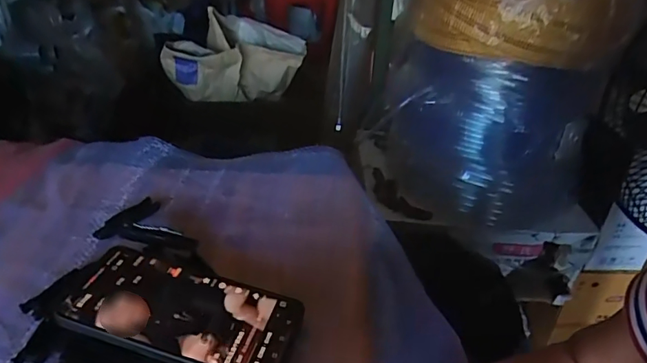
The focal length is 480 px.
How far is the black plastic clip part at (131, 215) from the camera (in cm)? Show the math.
Endpoints: (94, 237), (159, 201)
Physical size ≈ 7.2 cm
Size in pixels = sqrt((159 - 94)^2 + (237 - 201)^2) = 74 px
Distance from the camera = focal length * physical size / size in pixels = 480 * 7.2 / 74 = 46.7 cm
